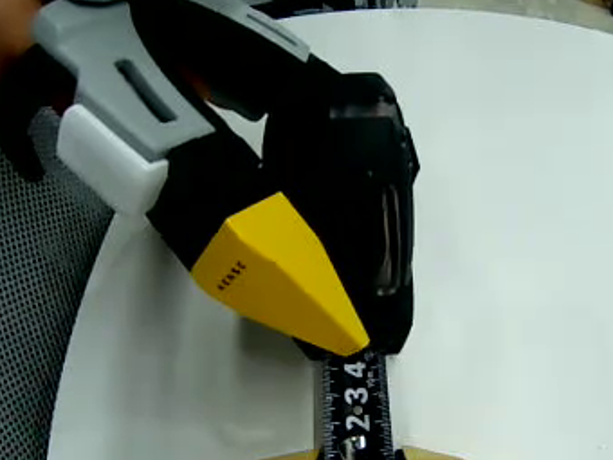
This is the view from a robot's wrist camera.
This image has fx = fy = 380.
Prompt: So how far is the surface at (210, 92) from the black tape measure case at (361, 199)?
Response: From the surface at (210, 92) to the black tape measure case at (361, 199) it is 9.3 centimetres.

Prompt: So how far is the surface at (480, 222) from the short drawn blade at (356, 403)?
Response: From the surface at (480, 222) to the short drawn blade at (356, 403) it is 11.3 centimetres.

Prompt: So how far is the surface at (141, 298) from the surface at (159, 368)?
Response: From the surface at (141, 298) to the surface at (159, 368) it is 4.1 centimetres.

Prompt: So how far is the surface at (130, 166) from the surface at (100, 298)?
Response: From the surface at (130, 166) to the surface at (100, 298) it is 13.5 centimetres.

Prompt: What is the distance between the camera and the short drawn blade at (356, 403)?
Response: The range from the camera to the short drawn blade at (356, 403) is 11.3 centimetres.

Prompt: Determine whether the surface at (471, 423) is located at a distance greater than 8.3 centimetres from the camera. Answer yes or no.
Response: Yes

